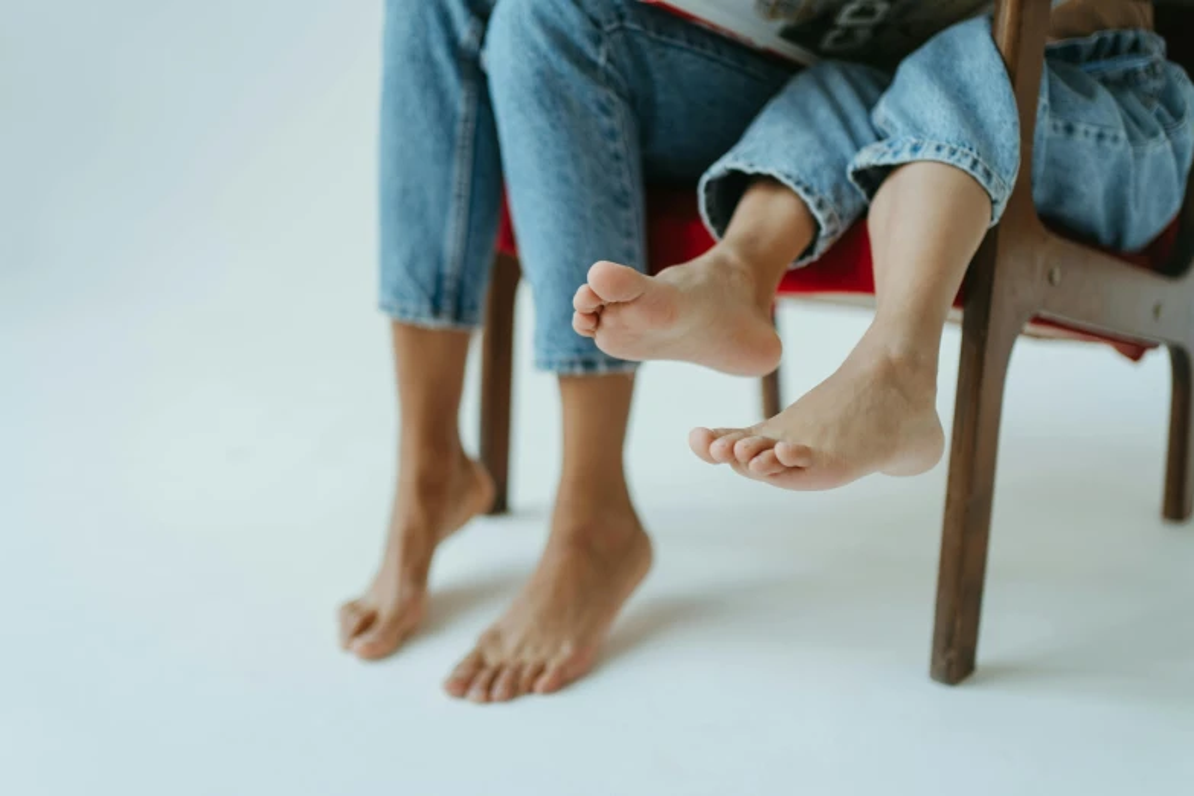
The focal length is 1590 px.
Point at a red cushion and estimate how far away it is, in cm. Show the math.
Position in the image: (831, 267)
Edge pixels: (502, 217), (1152, 345)
Apparent size = √((1152 - 502)² + (345 - 217)²) = 662 px
True size ≈ 65.1 cm
Depth = focal length · true size / apparent size = 1590 · 65.1 / 662 = 156.4 cm
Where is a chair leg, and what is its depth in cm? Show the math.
Position in the image: (973, 464)
Edge pixels: (949, 683), (991, 244)
Apparent size = √((991 - 949)² + (683 - 244)²) = 441 px
True size ≈ 38.8 cm
Depth = focal length · true size / apparent size = 1590 · 38.8 / 441 = 139.9 cm
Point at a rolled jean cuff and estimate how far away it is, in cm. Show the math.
Position in the image: (927, 151)
Edge pixels: (854, 156), (1014, 180)
Apparent size = √((1014 - 854)² + (180 - 156)²) = 162 px
True size ≈ 13.5 cm
Depth = focal length · true size / apparent size = 1590 · 13.5 / 162 = 132.5 cm
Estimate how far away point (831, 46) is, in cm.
154.0
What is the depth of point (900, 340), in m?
1.26
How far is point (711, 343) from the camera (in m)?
1.32
